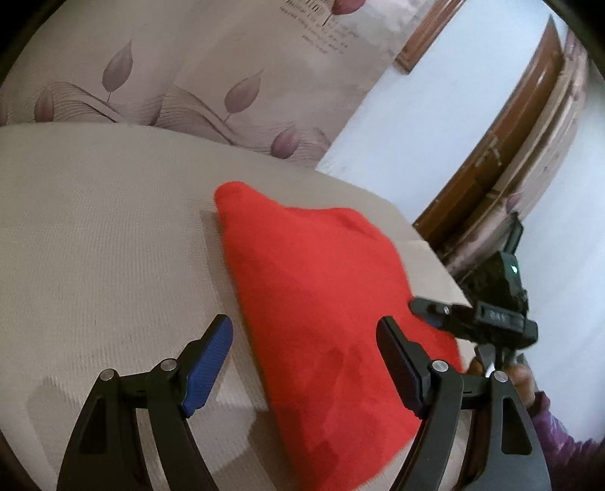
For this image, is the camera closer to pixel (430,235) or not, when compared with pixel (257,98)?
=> no
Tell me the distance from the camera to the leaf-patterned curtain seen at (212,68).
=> 25.1 centimetres
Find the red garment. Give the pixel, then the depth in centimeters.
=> (321,321), 15.0 centimetres
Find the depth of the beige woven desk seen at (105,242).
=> 15.3 centimetres
